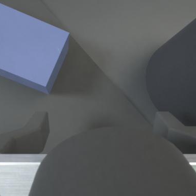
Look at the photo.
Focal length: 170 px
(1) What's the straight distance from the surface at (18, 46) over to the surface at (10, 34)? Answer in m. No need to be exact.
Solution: 0.01 m.
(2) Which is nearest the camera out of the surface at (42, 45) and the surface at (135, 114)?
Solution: The surface at (42, 45).
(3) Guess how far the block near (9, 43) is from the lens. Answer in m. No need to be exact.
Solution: 0.12 m.
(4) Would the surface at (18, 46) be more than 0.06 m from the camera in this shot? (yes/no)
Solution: Yes.
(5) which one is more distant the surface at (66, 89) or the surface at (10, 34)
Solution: The surface at (66, 89).
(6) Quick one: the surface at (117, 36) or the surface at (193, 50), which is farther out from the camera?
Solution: The surface at (117, 36).
